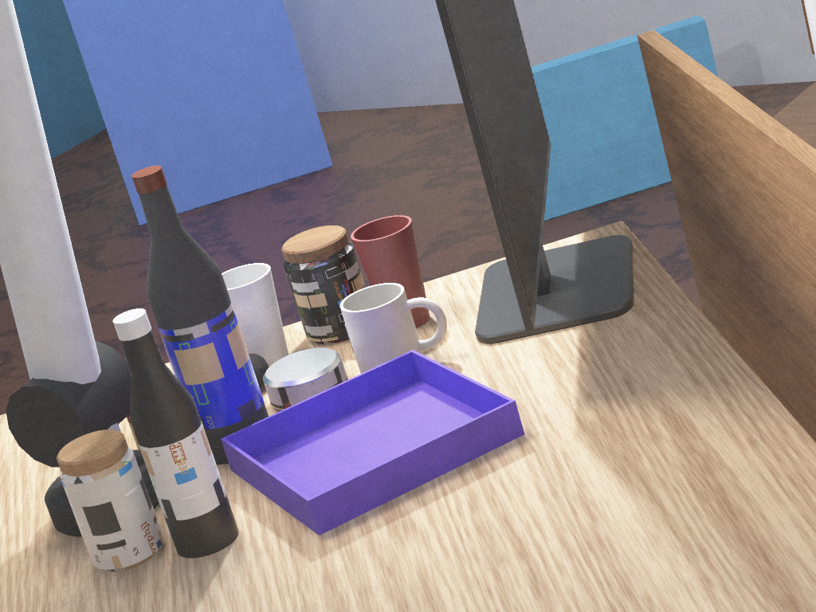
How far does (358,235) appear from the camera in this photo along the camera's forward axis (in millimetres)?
2204

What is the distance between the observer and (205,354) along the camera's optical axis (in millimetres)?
1963

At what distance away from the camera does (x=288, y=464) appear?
1958 mm

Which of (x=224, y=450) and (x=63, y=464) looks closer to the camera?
(x=63, y=464)

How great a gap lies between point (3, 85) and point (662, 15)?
349.7 centimetres

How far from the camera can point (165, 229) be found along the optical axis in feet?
6.363

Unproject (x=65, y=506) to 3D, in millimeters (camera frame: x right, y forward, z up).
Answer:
(-328, 1931, -192)

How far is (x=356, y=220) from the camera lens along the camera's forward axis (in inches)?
192.50

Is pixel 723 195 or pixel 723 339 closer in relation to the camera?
pixel 723 339

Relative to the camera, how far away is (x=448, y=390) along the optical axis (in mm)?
2002

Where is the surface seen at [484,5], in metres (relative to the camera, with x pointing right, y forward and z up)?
(0.078, 2.063, 0.308)

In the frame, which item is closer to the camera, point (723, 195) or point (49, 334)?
point (49, 334)

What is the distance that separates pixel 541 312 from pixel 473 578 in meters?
0.519

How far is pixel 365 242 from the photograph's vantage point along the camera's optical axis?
2.161 metres

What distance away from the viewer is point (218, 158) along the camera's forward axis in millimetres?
5311

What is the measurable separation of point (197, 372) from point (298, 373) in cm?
14.5

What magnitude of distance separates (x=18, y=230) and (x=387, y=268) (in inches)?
18.66
